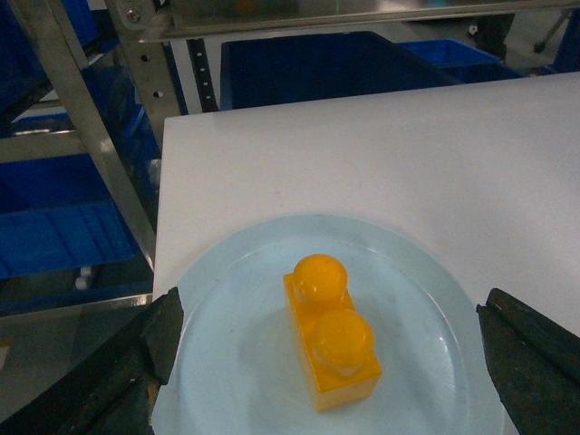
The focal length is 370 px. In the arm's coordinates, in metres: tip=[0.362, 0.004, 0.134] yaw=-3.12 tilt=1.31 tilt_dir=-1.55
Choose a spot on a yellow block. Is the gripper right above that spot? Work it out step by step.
Yellow block: pixel (333, 335)
Spot straight below the gripper: (321, 404)
Gap right in the image ≈ 0.005 m
Gap up in the image ≈ 0.019 m
Image right, in the arm's axes = (cos(yaw), sin(yaw)) = (cos(-3.12), sin(-3.12)) = (-1.000, -0.022)
Image up, in the arm's axes = (-sin(yaw), cos(yaw)) = (0.022, -1.000)
Move = gap right × image right + gap up × image up = 0.005 × (-1.000, -0.022) + 0.019 × (0.022, -1.000) = (-0.005, -0.019) m
Target = tip + move = (0.362, 0.004) + (-0.005, -0.019) = (0.357, -0.015) m
Length of the move = √((-0.005)² + (-0.019)²) = 0.01965 m
Lined up (within 0.02 m)? 0.01965 < 0.02, so yes
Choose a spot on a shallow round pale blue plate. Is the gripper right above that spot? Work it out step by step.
Shallow round pale blue plate: pixel (238, 382)
Spot straight below the gripper: (321, 404)
Gap right in the image ≈ -0.042 m
Gap up in the image ≈ 0.022 m
Image right, in the arm's axes = (cos(yaw), sin(yaw)) = (cos(-3.12), sin(-3.12)) = (-1.000, -0.022)
Image up, in the arm's axes = (-sin(yaw), cos(yaw)) = (0.022, -1.000)
Move = gap right × image right + gap up × image up = -0.042 × (-1.000, -0.022) + 0.022 × (0.022, -1.000) = (0.042, -0.021) m
Target = tip + move = (0.362, 0.004) + (0.042, -0.021) = (0.404, -0.017) m
Length of the move = √(0.042² + (-0.021)²) = 0.047 m
Lined up (within 0.02 m)? 0.047 ≥ 0.02, so no
